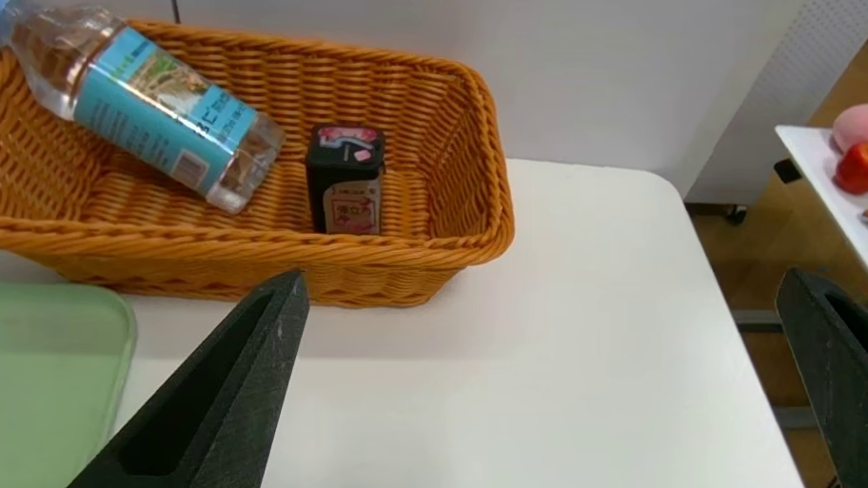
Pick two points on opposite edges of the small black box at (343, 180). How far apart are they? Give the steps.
Physical size ≈ 4.1 cm
Edges: (307, 180), (381, 180)
Size in pixels = 381 - 307 = 74 px
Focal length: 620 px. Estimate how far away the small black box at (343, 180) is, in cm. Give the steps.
Distance from the camera = focal length * physical size / size in pixels = 620 * 4.1 / 74 = 34.4 cm
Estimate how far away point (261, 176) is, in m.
0.417
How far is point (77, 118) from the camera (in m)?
0.369
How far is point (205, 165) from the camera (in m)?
0.384
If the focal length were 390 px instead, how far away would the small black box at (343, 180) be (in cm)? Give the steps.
Distance from the camera = focal length * physical size / size in pixels = 390 * 4.1 / 74 = 21.6 cm
